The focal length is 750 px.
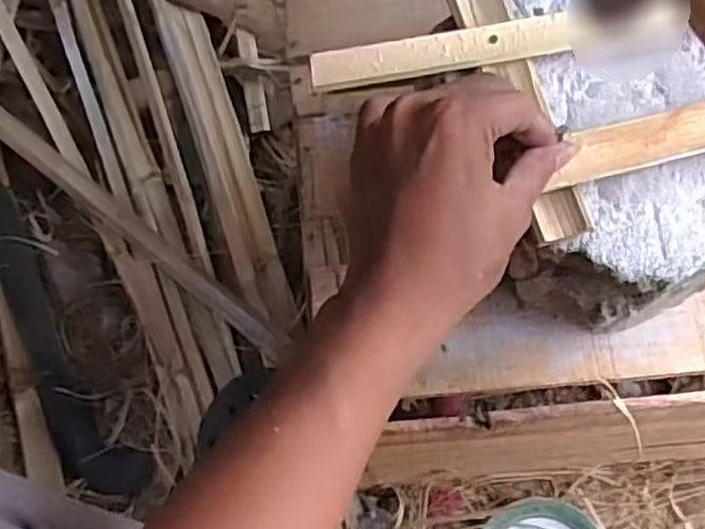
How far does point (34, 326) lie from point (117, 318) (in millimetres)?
86

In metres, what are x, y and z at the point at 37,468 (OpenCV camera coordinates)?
(-0.325, 0.214, 0.786)

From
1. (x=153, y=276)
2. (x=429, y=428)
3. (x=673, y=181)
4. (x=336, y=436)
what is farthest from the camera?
(x=153, y=276)

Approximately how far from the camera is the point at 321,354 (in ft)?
0.971

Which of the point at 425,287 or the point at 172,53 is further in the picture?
the point at 172,53

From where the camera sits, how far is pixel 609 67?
0.412m

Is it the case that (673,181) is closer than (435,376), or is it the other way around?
(673,181)

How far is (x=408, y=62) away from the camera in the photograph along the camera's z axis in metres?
0.405

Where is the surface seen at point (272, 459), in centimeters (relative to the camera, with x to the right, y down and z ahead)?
(-2.9, 7.2, 27.3)

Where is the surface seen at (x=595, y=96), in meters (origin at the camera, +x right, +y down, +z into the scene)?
(0.131, -0.090, 0.407)

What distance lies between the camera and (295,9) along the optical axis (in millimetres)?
558

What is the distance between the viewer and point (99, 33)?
0.920 m

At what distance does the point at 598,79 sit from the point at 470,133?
0.466 ft

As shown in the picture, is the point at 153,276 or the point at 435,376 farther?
the point at 153,276

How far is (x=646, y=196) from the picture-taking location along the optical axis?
0.385 meters

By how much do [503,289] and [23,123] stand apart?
2.096ft

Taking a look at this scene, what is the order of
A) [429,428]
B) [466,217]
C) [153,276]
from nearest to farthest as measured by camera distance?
[466,217] < [429,428] < [153,276]

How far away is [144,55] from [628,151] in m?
0.648

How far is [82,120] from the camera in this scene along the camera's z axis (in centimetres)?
88.3

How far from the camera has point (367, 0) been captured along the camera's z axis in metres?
0.561

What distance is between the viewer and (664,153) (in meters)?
0.373

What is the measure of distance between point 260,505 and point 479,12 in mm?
292

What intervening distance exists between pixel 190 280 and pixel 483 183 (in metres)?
0.559
